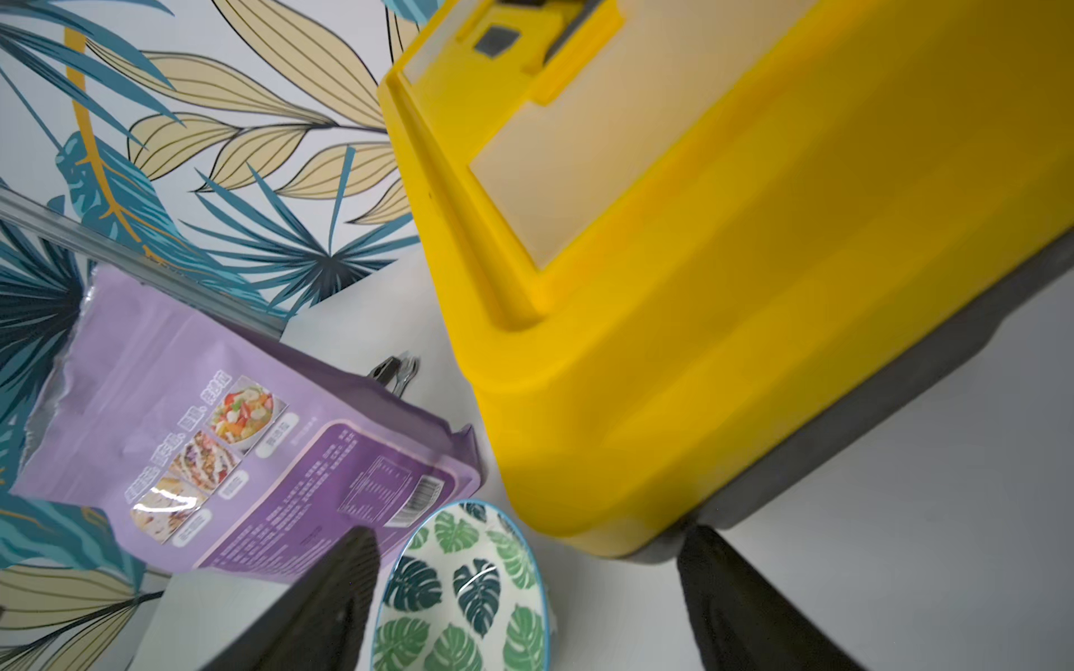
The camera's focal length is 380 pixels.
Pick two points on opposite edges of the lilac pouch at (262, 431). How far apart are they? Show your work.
Actual size ≈ 15.7 cm
Endpoints: (204, 567), (297, 351)
Size in the image = √((297 − 204)² + (567 − 351)²) = 235 px
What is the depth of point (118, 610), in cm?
57.4
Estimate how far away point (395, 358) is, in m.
0.44
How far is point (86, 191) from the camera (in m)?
0.56
